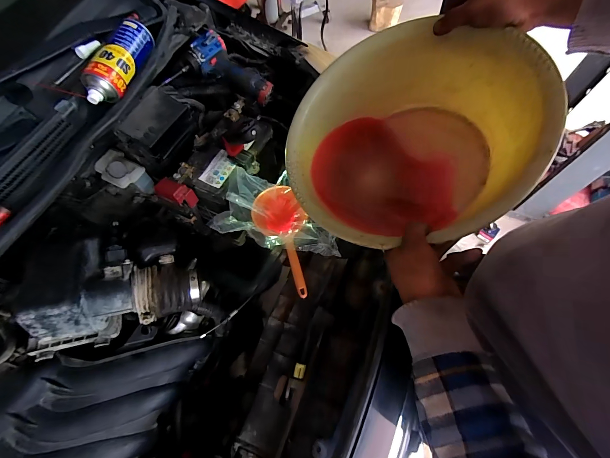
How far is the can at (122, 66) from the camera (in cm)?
54.8
